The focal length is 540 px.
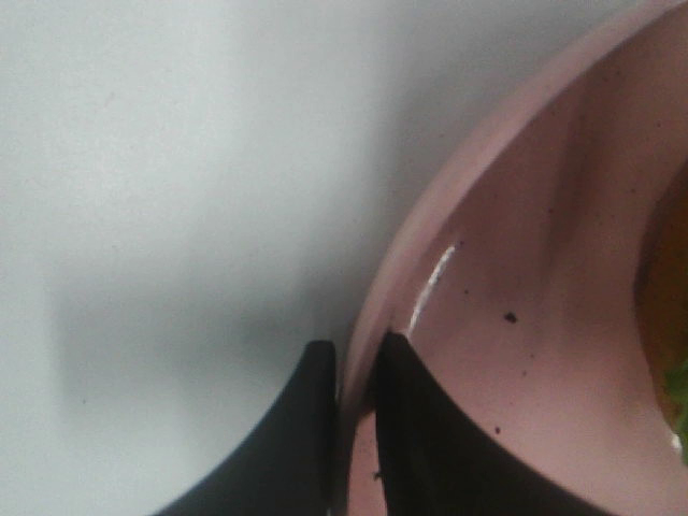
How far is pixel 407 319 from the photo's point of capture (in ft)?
0.384

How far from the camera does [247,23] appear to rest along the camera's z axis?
0.097 m

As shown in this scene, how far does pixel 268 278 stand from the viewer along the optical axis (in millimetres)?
110

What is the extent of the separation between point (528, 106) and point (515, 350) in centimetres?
5.5

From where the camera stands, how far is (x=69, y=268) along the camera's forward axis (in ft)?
0.342

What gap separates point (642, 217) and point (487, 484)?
8.0 centimetres

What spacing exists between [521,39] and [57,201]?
0.307ft

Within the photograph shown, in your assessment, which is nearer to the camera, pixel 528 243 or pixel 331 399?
pixel 331 399

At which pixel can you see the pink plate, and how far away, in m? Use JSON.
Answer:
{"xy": [505, 215], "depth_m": 0.115}

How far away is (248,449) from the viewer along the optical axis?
7.7 centimetres

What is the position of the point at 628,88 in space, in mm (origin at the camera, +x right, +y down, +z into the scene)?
(58, -30, 110)

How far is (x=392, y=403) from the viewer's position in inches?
3.65

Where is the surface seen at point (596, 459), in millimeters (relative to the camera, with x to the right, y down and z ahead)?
(63, 56, 137)

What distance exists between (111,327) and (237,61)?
5.8 centimetres

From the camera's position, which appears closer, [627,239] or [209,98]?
[209,98]

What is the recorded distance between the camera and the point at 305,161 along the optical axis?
0.345ft

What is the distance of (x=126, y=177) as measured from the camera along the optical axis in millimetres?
101
